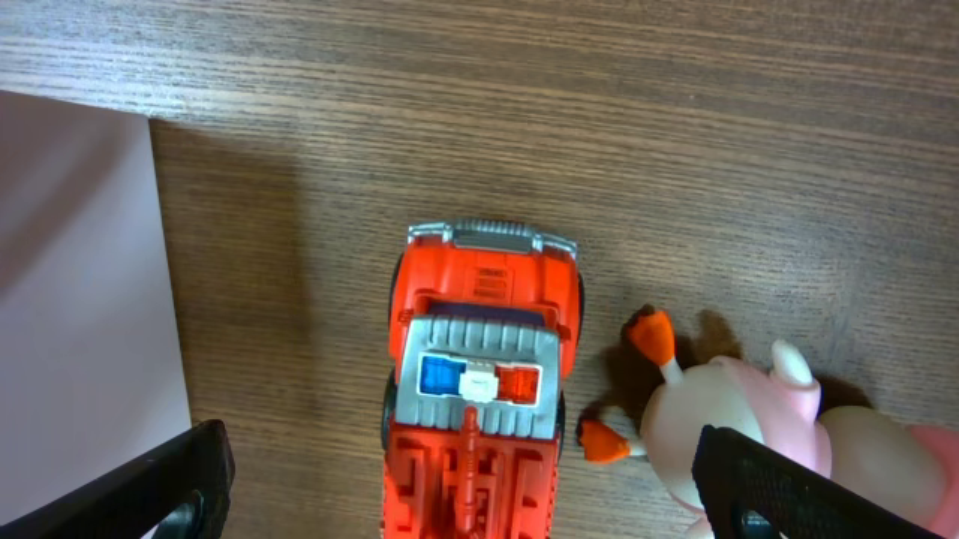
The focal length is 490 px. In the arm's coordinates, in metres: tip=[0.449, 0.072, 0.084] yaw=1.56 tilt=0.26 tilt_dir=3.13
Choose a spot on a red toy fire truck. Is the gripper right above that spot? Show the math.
Red toy fire truck: pixel (487, 283)
Spot straight below the gripper: (474, 396)
Gap right in the picture ≈ 0.004 m
Gap up in the picture ≈ 0.023 m
Picture right, in the arm's axes = (cos(yaw), sin(yaw)) = (cos(1.56), sin(1.56)) = (0.011, 1.000)
Picture up, in the arm's axes = (-sin(yaw), cos(yaw)) = (-1.000, 0.011)
Move = gap right × picture right + gap up × picture up = 0.004 × (0.011, 1.000) + 0.023 × (-1.000, 0.011) = (-0.023, 0.004) m
Target = tip + move = (0.449, 0.072) + (-0.023, 0.004) = (0.426, 0.076) m
Length of the move = √((-0.023)² + 0.004²) = 0.023 m
Lined up (within 0.02 m)? 0.023 ≥ 0.02, so no
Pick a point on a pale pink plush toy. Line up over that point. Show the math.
Pale pink plush toy: pixel (893, 463)
Spot straight below the gripper: (474, 396)
Gap right in the picture ≈ 0.131 m
Gap up in the picture ≈ -0.035 m
Picture right, in the arm's axes = (cos(yaw), sin(yaw)) = (cos(1.56), sin(1.56)) = (0.011, 1.000)
Picture up, in the arm's axes = (-sin(yaw), cos(yaw)) = (-1.000, 0.011)
Move = gap right × picture right + gap up × picture up = 0.131 × (0.011, 1.000) + (-0.035) × (-1.000, 0.011) = (0.036, 0.131) m
Target = tip + move = (0.449, 0.072) + (0.036, 0.131) = (0.485, 0.203) m
Length of the move = √(0.036² + 0.131²) = 0.136 m
Lined up already (within 0.02 m)? 0.136 ≥ 0.02, so no
